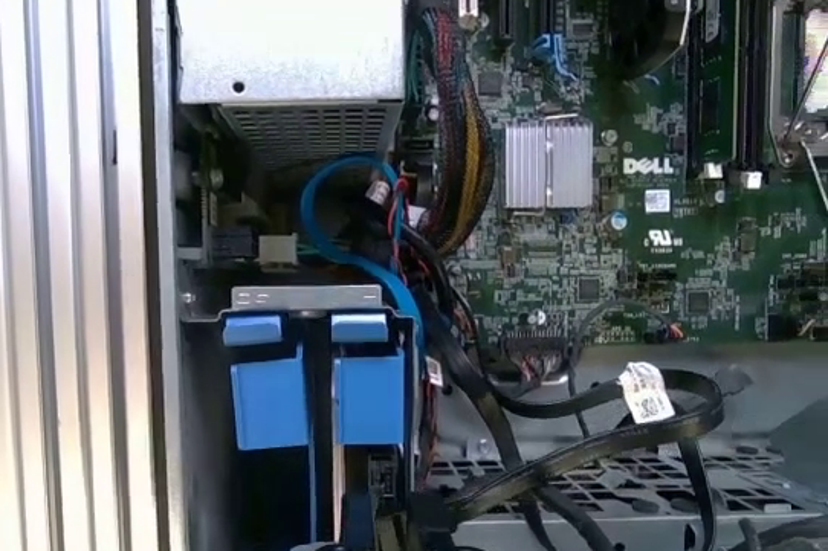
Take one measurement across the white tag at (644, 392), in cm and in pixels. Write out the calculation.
Physical size: about 1.4 cm
Edges: (626, 399), (663, 385)
Size in pixels = sqrt((663 - 626)^2 + (399 - 385)^2) = 40 px
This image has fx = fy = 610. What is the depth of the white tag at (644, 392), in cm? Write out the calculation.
Depth = focal length * physical size / size in pixels = 610 * 1.4 / 40 = 21.4 cm
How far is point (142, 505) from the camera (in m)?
0.34
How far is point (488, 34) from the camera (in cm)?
30.0
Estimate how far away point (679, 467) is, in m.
0.30
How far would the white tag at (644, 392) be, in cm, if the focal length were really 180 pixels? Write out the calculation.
Depth = focal length * physical size / size in pixels = 180 * 1.4 / 40 = 6.3 cm
